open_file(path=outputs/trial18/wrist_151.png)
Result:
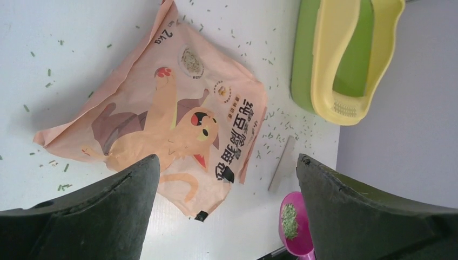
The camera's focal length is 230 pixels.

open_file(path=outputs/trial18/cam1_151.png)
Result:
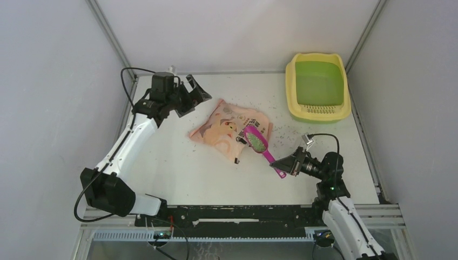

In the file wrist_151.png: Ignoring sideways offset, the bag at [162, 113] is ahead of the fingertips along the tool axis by 12.9cm.
